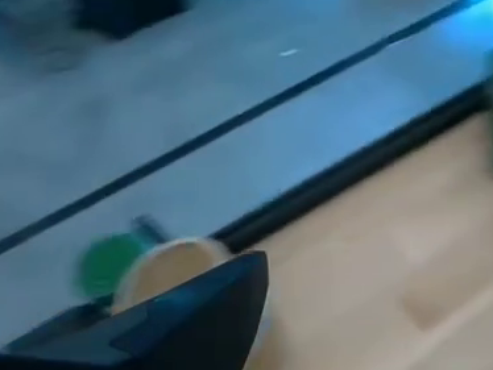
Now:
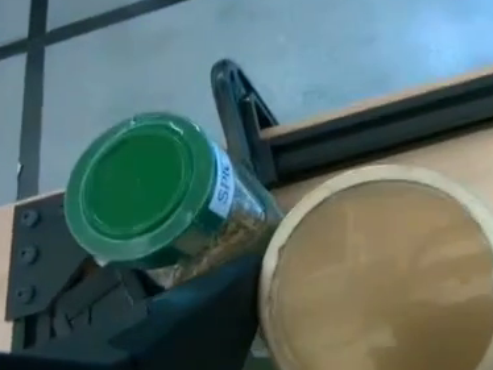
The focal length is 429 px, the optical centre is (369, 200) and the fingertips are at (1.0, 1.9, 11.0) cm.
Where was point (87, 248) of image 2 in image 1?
[86, 293]
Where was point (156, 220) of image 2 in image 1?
[120, 271]
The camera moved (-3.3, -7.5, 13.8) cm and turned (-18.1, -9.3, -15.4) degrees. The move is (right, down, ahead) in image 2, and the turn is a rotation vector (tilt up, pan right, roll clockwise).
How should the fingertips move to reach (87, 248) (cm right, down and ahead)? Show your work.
Match in image 1: (86, 293)
Lens distortion: small
Without the rotation = (86, 293) rotated by (18.1, 9.3, 15.4) degrees = (179, 92)
Parallax in y = 92 − 248 = -156 px
Pixels from centre = 92 − 200 = -108 px
Depth = (focal length × move down − pixels from centre × move ahead) ÷ parallax = (429 × (-7.5) − (-108) × 13.8) ÷ (-156) = (-3217.5 − (-1490.4)) ÷ (-156) = -1727.1 ÷ (-156) = 11.1 cm
Right of the camera = (x − centre x) × depth ÷ focal length = (87 − 369) × 11.1 ÷ 429 = -7.3 cm
Down from the camera = (y − centre y) × depth ÷ focal length = (248 − 200) × 11.1 ÷ 429 = 1.2 cm
Offset = (right, down, depth) − fingertips = (-7.3, 1.2, 11.1) − (1.0, 1.9, 11.0) = (-8.3, -0.7, 0.1) cm
Between the fingers? no
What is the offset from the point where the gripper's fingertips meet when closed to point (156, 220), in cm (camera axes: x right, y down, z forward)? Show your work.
Match in image 1: (120, 271)
Lens distortion: small
Without the rotation = (120, 271) rotated by (18.1, 9.3, 15.4) degrees = (210, 79)
Parallax in y = 79 − 220 = -141 px
Pixels from centre = 79 − 200 = -121 px
Depth = (focal length × move down − pixels from centre × move ahead) ÷ parallax = (429 × (-7.5) − (-121) × 13.8) ÷ (-141) = (-3217.5 − (-1669.8)) ÷ (-141) = -1547.7 ÷ (-141) = 11.0 cm
Right of the camera = (x − centre x) × depth ÷ focal length = (156 − 369) × 11.0 ÷ 429 = -5.5 cm
Down from the camera = (y − centre y) × depth ÷ focal length = (220 − 200) × 11.0 ÷ 429 = 0.5 cm
Offset = (right, down, depth) − fingertips = (-5.5, 0.5, 11.0) − (1.0, 1.9, 11.0) = (-6.5, -1.4, 0.0) cm
Between the fingers? no
